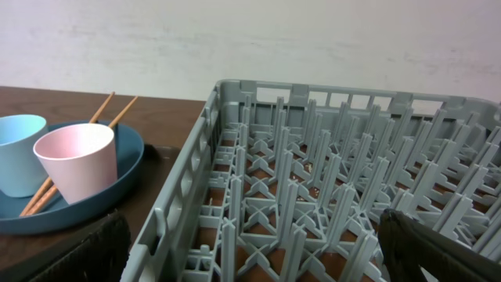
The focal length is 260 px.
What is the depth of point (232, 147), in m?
0.42
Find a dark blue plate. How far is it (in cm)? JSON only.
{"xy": [59, 215], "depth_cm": 24.9}
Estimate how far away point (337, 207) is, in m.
0.25
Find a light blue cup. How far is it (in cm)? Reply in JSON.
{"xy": [23, 128], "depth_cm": 31.3}
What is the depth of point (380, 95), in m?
0.45
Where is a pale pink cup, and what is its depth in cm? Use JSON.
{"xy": [73, 150], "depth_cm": 30.2}
